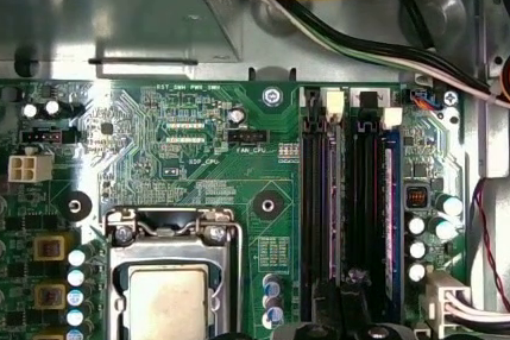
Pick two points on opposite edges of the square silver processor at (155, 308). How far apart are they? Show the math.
True span ≈ 3.1 cm
Opposite edges: (126, 309), (208, 307)
Span in pixels = √((208 − 126)² + (309 − 307)²) = 82 px
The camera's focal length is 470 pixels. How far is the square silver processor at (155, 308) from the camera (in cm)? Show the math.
Distance = focal length × true span ÷ span in pixels = 470 × 3.1 ÷ 82 = 17.8 cm
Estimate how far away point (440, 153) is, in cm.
19.3
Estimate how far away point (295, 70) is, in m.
0.200
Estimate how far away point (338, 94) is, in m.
0.181
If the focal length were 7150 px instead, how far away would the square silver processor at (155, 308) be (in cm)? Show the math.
Distance = focal length × true span ÷ span in pixels = 7150 × 3.1 ÷ 82 = 270.3 cm
